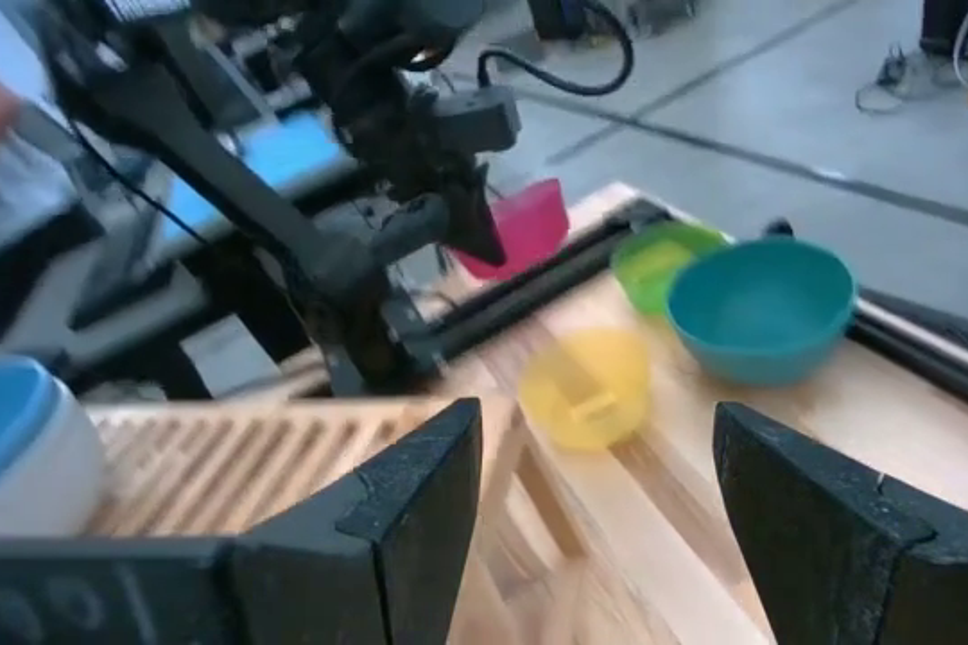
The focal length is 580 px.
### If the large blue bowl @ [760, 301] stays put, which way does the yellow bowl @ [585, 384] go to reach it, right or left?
Right.

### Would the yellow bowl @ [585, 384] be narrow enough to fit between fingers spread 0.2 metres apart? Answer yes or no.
Yes.

